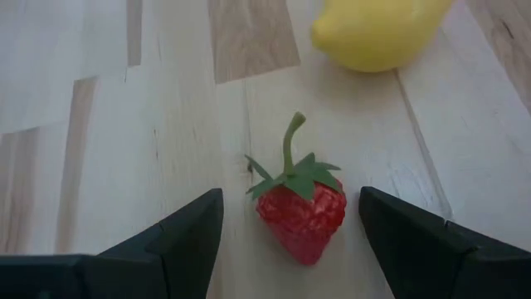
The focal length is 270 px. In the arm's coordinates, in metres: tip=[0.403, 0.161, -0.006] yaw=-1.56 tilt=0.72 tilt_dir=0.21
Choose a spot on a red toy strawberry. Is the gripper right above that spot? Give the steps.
Red toy strawberry: pixel (303, 211)
Going straight down, the gripper lands at: (292, 197)
Offset right in the image ≈ 0.005 m
Offset up in the image ≈ -0.008 m
Image right, in the arm's axes = (cos(yaw), sin(yaw)) = (cos(-1.56), sin(-1.56)) = (0.011, -1.000)
Image up, in the arm's axes = (-sin(yaw), cos(yaw)) = (1.000, 0.011)
Move = offset right × image right + offset up × image up = 0.005 × (0.011, -1.000) + (-0.008) × (1.000, 0.011) = (-0.008, -0.005) m
Target = tip + move = (0.403, 0.161) + (-0.008, -0.005) = (0.395, 0.156) m
Length of the move = √((-0.008)² + (-0.005)²) = 0.009 m
Lined up (within 0.02 m)? 0.009 < 0.02, so yes
